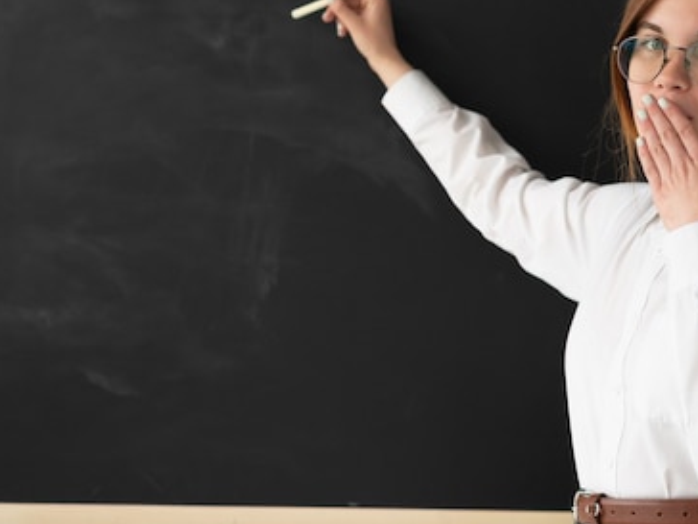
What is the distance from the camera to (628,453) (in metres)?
1.94

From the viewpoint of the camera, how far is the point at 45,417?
2.54 m

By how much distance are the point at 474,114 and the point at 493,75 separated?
90 millimetres

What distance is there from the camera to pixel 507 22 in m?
2.51

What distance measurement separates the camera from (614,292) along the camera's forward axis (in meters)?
2.09

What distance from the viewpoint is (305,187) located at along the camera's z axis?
253 centimetres

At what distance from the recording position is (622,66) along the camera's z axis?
6.81ft

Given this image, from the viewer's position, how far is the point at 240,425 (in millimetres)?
2525

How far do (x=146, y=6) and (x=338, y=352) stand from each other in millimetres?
704

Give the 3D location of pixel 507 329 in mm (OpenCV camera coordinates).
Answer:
(275, 117, 2509)

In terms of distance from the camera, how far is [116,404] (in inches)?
99.9

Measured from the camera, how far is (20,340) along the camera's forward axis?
2545 millimetres

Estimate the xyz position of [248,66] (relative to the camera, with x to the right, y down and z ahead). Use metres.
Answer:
(-0.18, -0.35, 2.54)

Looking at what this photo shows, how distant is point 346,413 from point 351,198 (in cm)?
38

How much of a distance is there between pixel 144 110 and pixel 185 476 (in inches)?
25.8

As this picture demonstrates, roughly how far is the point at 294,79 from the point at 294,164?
0.15 m

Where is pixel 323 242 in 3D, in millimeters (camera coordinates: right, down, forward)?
(-46, -34, 2526)

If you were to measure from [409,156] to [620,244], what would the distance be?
499 millimetres
